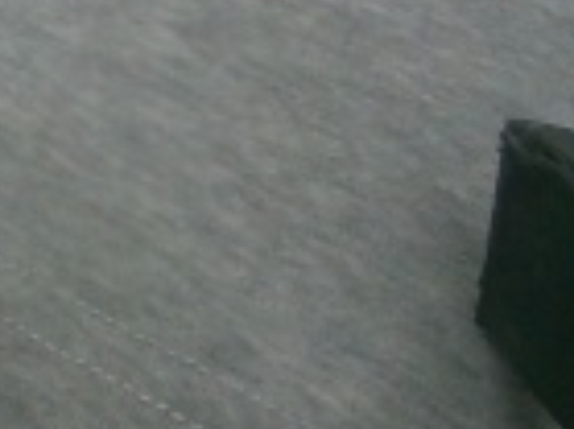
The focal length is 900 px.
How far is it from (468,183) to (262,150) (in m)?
0.028

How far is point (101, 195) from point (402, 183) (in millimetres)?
41

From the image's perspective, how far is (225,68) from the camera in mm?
130

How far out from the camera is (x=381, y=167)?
0.126m

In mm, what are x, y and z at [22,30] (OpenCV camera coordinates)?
(-40, -28, 131)

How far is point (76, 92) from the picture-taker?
5.03 inches

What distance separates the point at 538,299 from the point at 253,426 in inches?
1.62

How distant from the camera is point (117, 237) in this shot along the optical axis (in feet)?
0.398

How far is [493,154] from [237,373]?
4.6cm

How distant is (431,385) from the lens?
0.118 meters

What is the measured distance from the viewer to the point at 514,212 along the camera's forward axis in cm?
9.2

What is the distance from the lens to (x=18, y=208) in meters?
0.122

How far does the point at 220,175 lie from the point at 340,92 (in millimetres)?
21

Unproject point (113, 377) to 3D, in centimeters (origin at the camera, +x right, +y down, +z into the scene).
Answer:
(-2.2, 2.1, 11.5)

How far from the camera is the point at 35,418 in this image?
0.113 metres

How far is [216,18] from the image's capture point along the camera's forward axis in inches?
5.23

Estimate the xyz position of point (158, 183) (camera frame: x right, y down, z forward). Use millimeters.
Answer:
(-18, -4, 124)
